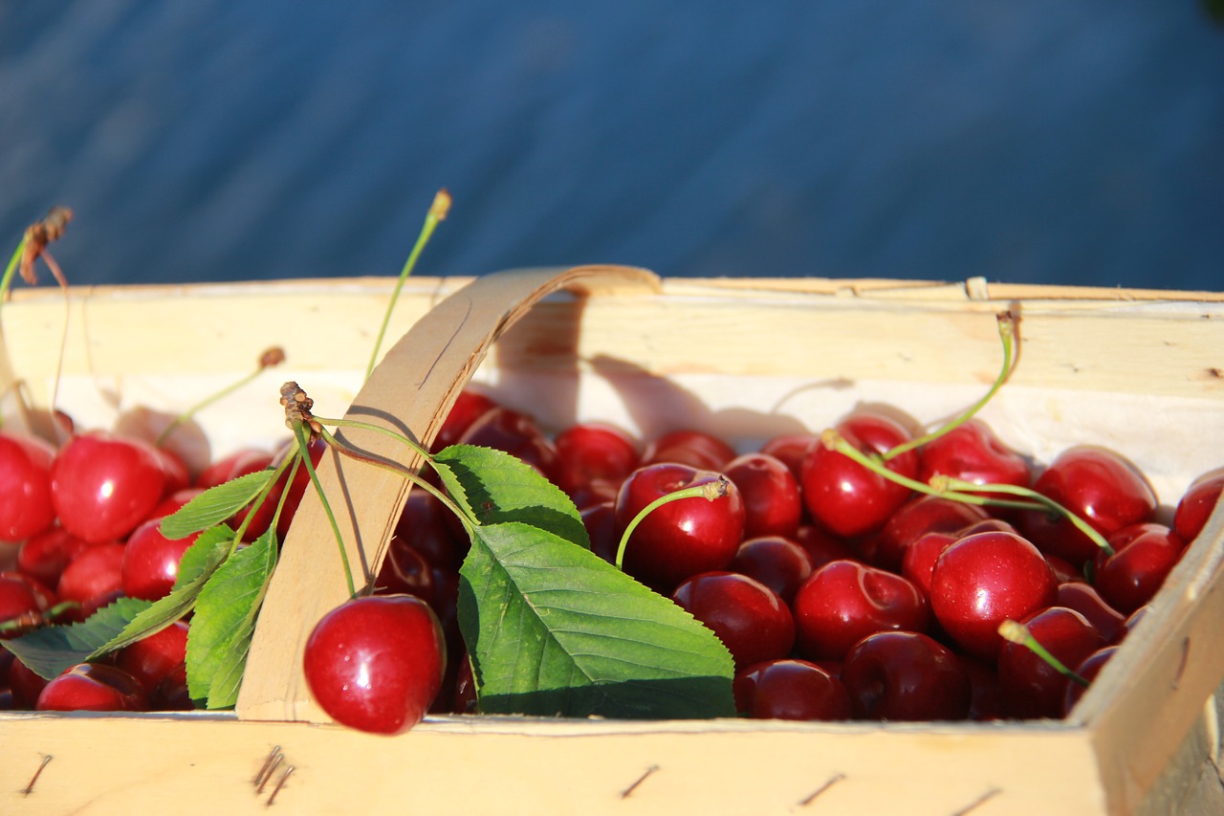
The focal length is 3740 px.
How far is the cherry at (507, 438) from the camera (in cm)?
83.0
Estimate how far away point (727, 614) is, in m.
0.755
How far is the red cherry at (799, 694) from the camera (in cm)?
73.3
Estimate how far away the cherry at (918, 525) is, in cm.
80.2
